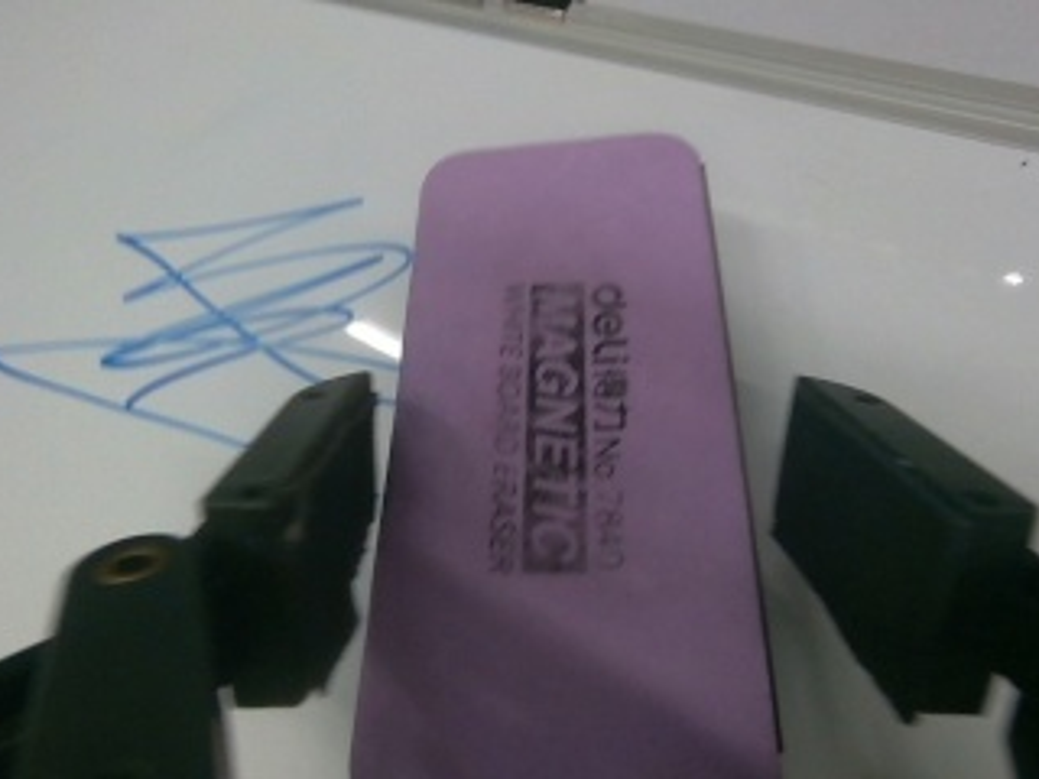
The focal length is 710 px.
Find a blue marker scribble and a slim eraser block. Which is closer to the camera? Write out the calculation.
Blue marker scribble: pixel (267, 290), depth ≈ 16.0 cm
Slim eraser block: pixel (563, 660), depth ≈ 7.5 cm
Compare the depths: 7.5 < 16.0
Answer: slim eraser block
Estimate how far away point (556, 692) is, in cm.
7.4
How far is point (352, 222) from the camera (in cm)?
16.6
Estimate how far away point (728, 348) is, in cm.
8.8
